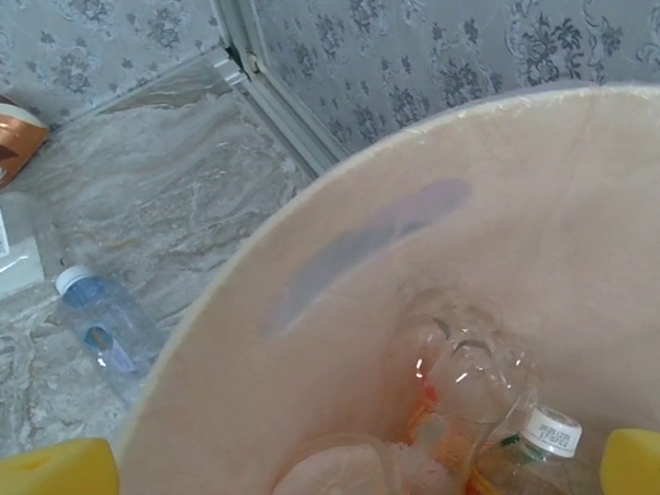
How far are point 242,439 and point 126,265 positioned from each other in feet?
1.213

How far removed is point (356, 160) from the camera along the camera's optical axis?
5.47 inches

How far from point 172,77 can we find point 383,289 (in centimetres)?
50.4

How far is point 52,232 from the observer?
50.0 cm

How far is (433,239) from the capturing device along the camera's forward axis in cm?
19.3

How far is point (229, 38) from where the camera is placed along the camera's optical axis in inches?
25.02

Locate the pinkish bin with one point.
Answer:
(517,219)

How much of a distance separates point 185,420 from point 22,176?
52.9cm

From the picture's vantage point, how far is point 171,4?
578 mm

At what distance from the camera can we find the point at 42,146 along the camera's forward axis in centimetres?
56.9

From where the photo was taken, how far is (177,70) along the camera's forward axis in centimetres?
61.4

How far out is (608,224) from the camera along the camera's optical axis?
0.189 m

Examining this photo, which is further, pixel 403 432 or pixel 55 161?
pixel 55 161

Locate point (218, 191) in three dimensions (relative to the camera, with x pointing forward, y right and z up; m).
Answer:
(0.515, -0.113, 0.056)

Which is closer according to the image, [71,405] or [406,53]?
[406,53]

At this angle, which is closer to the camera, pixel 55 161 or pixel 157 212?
pixel 157 212

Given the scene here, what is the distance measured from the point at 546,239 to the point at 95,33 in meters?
0.544

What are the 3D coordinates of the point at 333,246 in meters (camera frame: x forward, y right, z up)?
(0.158, 0.001, 0.000)
